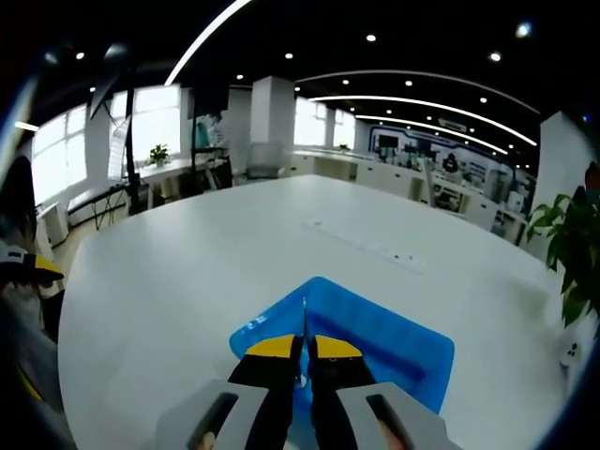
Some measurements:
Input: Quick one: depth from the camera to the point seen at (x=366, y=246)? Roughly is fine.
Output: ~40 cm
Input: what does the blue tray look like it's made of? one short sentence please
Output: it looks like it's made of plastic.
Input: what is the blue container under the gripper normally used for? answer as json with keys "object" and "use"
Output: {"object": "blue tray", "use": "holding or carrying small items"}
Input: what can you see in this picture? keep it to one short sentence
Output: a gripper with yellow and black fingers, a blue tray, a white table, some plants, windows and ceiling lights.
